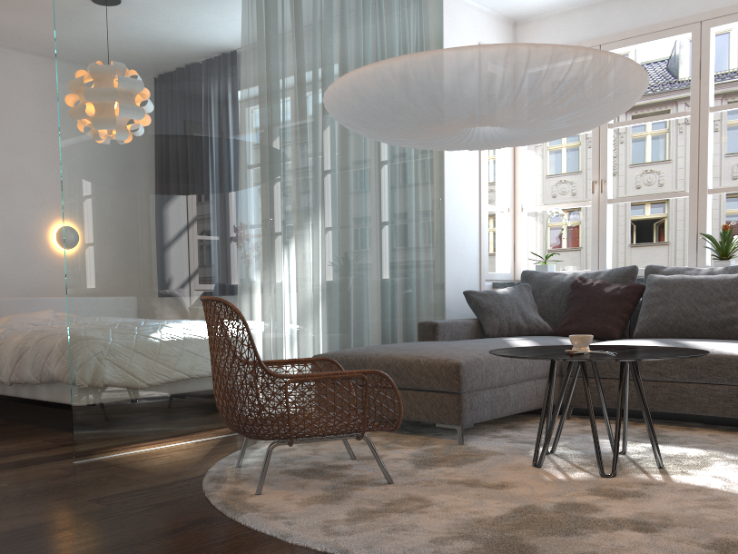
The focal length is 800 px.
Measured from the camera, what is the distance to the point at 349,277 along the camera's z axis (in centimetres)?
488

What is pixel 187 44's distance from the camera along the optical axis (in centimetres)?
402

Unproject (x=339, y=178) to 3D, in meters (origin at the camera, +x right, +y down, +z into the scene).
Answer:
(-0.18, -0.58, 4.83)

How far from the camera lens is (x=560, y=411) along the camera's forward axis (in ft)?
15.8

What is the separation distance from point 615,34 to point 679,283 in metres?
2.05

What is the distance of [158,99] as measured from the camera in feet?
12.7

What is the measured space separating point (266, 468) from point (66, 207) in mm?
1514

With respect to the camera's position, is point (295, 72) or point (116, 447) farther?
point (295, 72)

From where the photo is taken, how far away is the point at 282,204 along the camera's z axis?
14.7ft

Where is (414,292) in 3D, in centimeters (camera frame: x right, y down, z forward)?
(30, 11, 537)

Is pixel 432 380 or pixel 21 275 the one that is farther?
pixel 21 275

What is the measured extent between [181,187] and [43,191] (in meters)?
3.49

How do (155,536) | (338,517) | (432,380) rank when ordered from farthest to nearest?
1. (432,380)
2. (338,517)
3. (155,536)

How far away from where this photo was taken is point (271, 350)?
4.36 metres

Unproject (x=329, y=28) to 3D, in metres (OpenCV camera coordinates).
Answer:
(-0.23, -1.42, 4.81)

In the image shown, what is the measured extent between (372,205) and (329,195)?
15.7 inches

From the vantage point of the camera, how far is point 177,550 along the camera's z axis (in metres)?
2.17

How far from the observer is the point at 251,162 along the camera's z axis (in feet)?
14.1

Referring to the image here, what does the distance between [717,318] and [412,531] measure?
2.92 m

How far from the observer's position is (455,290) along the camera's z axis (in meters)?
5.74

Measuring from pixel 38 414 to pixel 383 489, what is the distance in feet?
8.44

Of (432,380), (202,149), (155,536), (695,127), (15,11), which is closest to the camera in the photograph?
(155,536)

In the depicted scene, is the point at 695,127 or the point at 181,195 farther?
the point at 695,127
